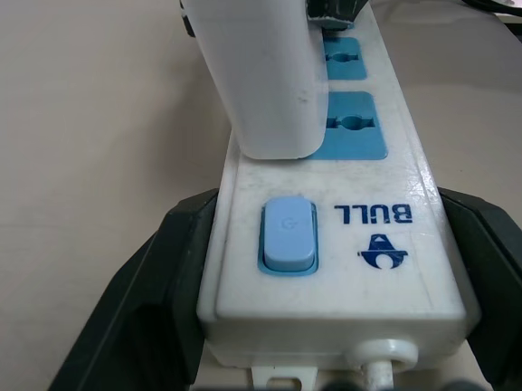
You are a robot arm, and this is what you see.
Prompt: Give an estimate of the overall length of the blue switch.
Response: 0.7 inches

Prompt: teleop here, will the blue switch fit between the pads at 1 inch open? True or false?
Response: True

